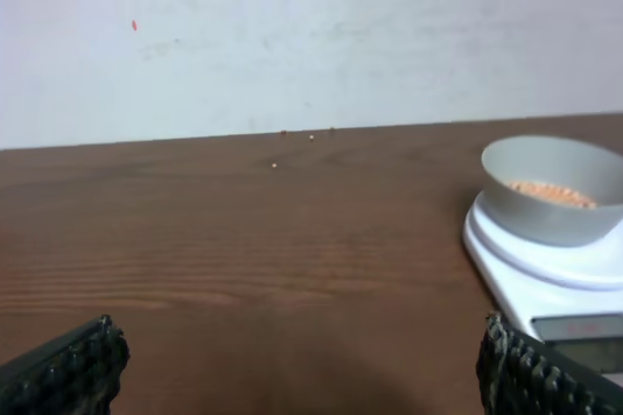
Question: Does reaching the white scale at (586, 296) mean moving the hand left or right?
Answer: right

Question: How far away is the bowl at (554, 161) from the hand's fingertips, in cm?
Answer: 35.3 cm

Question: How far is it, along the gripper's heading, from the fingertips to the white scale at (586, 296), in cm?
Answer: 14.8 cm

